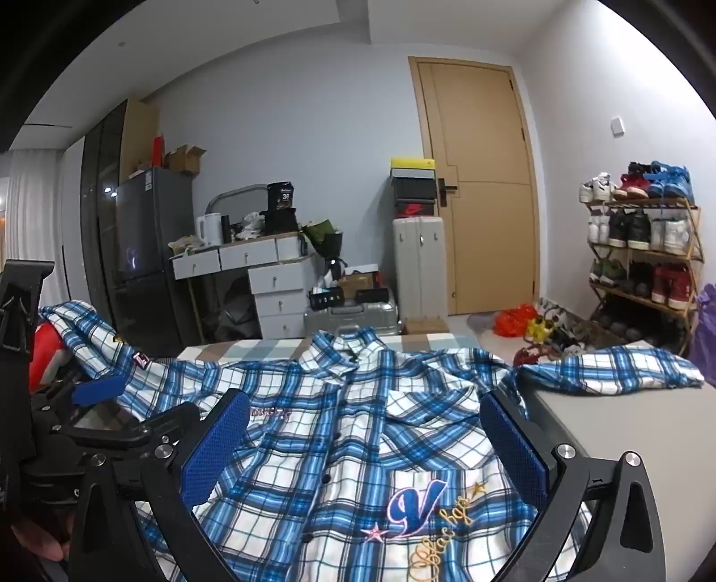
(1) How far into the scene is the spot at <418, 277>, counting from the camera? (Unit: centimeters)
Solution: Estimated at 144.6 cm.
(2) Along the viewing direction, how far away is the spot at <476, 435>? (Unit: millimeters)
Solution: About 302 mm from the camera.
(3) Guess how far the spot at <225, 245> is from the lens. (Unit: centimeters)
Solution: 144.5 cm, roughly.
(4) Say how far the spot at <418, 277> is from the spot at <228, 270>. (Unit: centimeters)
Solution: Somewhere around 108.4 cm.
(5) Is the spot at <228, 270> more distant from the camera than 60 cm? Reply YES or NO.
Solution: YES
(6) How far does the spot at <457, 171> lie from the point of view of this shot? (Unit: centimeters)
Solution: It's about 170.7 cm away.
